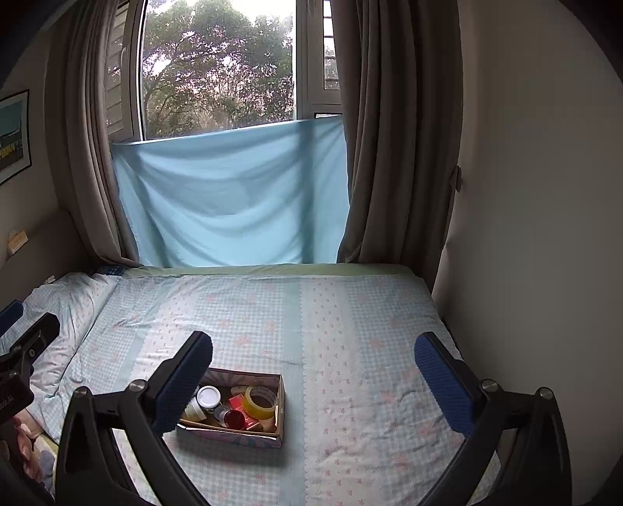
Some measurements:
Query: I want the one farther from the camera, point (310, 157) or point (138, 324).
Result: point (310, 157)
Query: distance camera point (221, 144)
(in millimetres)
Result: 957
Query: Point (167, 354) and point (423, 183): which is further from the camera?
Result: point (423, 183)
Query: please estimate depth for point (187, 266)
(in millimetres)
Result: 1335
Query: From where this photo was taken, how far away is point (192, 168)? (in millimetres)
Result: 1004
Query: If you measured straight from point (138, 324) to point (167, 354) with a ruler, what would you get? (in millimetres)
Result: 239
